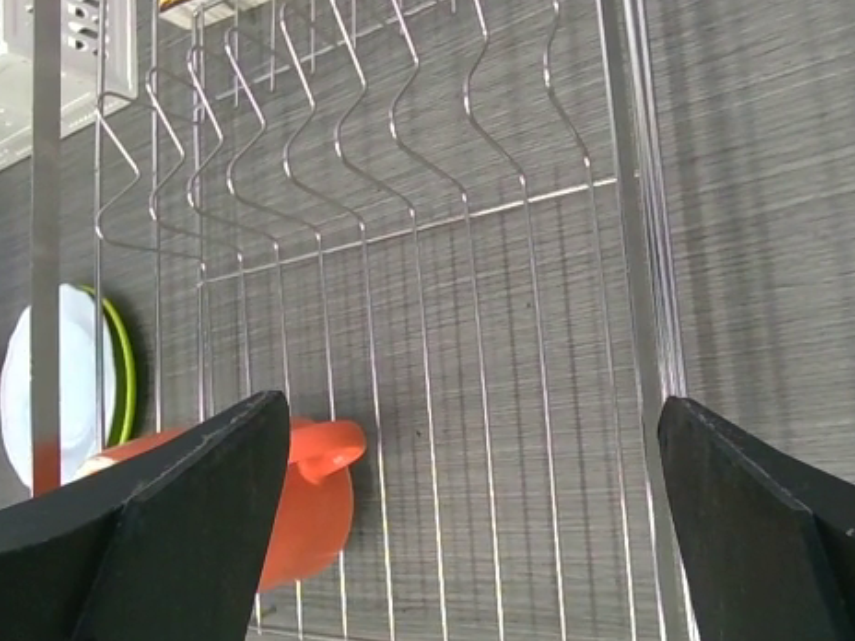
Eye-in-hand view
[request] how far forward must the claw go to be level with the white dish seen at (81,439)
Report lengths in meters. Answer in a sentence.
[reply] For the fingertips to be even with the white dish seen at (81,439), the arm must advance 0.174 meters.
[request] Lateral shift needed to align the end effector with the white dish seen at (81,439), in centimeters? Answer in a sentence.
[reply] The arm's lateral step to align the jaws with the white dish seen at (81,439) is 27.5 centimeters to the left.
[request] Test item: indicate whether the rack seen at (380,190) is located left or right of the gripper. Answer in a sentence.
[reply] The side of the gripper that the rack seen at (380,190) is on is the left.
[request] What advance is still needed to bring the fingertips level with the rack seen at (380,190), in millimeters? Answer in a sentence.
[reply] Measured along the approach axis, the fingertips are short of the rack seen at (380,190) by 223 millimeters.
